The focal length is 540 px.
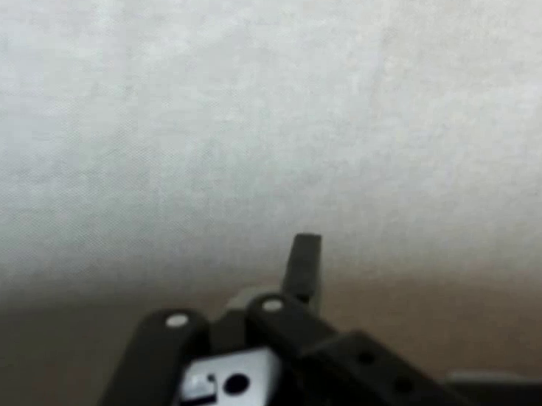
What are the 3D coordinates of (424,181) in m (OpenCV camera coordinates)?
(0.111, -0.016, 0.382)

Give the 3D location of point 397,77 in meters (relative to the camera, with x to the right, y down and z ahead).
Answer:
(0.083, -0.083, 0.348)

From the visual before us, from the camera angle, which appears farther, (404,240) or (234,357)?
(404,240)

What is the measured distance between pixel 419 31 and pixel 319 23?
0.217 ft

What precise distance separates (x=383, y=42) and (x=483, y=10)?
0.234 feet

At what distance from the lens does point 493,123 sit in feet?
1.22

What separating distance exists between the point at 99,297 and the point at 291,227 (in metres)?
0.13

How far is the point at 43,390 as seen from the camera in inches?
15.28

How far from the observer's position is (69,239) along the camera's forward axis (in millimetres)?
353

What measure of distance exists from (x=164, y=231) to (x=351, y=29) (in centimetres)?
17.4

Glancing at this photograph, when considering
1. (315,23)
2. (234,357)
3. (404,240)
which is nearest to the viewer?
(234,357)

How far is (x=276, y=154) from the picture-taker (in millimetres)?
355

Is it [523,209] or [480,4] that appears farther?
[523,209]

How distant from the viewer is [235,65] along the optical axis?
1.081 feet

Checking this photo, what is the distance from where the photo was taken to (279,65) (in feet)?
1.09

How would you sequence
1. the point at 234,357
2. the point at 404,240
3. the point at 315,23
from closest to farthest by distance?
the point at 234,357 → the point at 315,23 → the point at 404,240

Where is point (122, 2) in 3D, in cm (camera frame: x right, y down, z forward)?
(-7.8, -10.8, 30.8)

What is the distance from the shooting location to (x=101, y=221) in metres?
0.35

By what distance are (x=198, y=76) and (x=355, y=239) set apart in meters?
0.16

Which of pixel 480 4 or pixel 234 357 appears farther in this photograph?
pixel 480 4

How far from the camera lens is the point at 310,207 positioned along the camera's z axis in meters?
0.37

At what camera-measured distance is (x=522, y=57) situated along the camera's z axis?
0.35m

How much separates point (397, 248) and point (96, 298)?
21.0 centimetres
